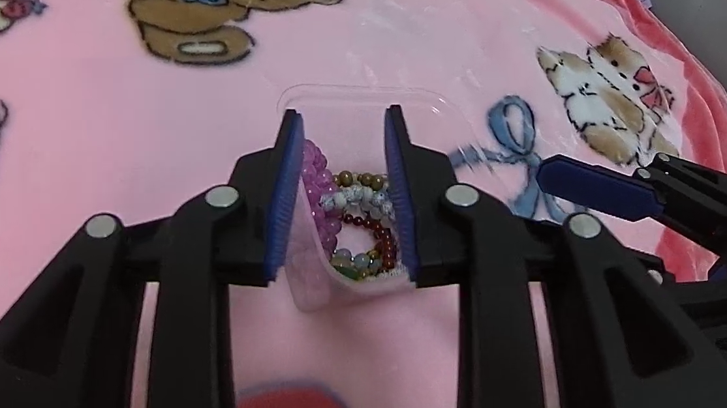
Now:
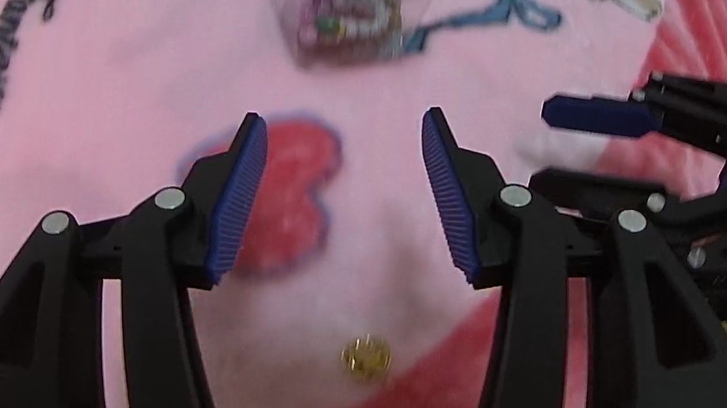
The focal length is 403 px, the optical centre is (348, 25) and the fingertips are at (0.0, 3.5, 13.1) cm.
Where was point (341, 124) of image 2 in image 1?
[350, 393]
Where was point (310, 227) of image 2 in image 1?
out of view
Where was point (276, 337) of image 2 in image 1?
out of view
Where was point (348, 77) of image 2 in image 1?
[359, 324]
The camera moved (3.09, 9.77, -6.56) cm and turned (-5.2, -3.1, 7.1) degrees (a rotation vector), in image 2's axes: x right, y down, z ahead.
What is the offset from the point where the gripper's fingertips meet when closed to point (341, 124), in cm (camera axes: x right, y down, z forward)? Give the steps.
Same point in image 1: (350, 393)
Lens distortion: too large to triangulate
Depth by eye ≈ 20.1 cm
Right of the camera = (x - centre x) * depth / focal length = (341 - 348) * 20.1 / 403 = -0.3 cm
Down from the camera = (y - centre y) * depth / focal length = (124 - 25) * 20.1 / 403 = 4.9 cm
Offset = (right, down, depth) - fingertips = (-0.3, 4.9, 20.1) - (0.0, 3.5, 13.1) = (-0.3, 1.4, 7.0) cm
Between the fingers? no
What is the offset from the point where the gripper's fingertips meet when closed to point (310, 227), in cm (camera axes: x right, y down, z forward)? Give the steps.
Same point in image 1: out of view, so can't triangulate
Depth by eye ≈ 15.1 cm
Right of the camera ≈ -1.5 cm
Down from the camera ≈ 8.4 cm
Offset = (right, down, depth) - fingertips = (-1.5, 8.4, 15.1) - (0.0, 3.5, 13.1) = (-1.5, 4.9, 2.0) cm
Between the fingers? no
